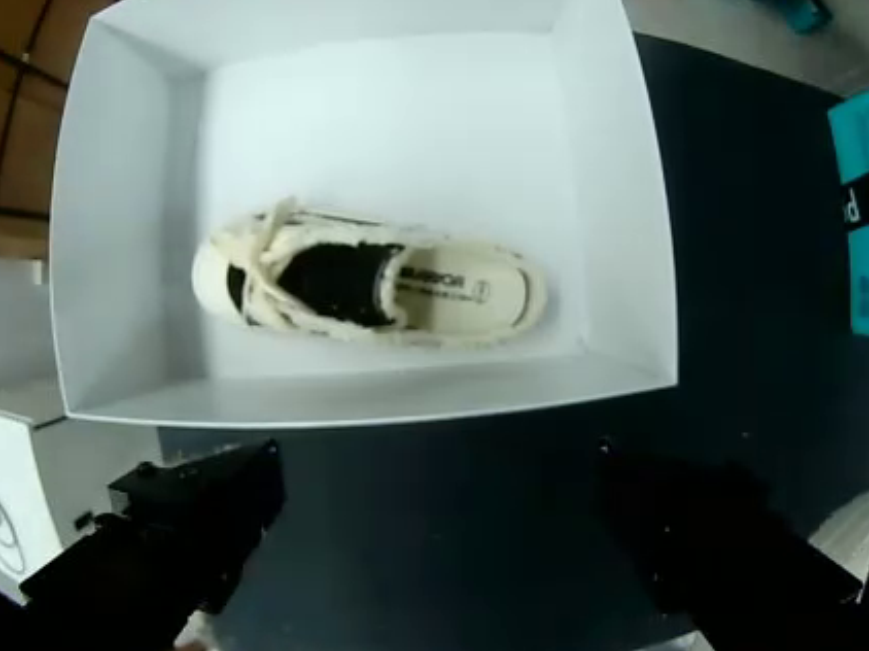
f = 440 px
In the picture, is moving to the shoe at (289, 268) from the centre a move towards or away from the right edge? Away from
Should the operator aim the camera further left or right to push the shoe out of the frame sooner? Right
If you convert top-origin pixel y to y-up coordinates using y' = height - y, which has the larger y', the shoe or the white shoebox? The white shoebox
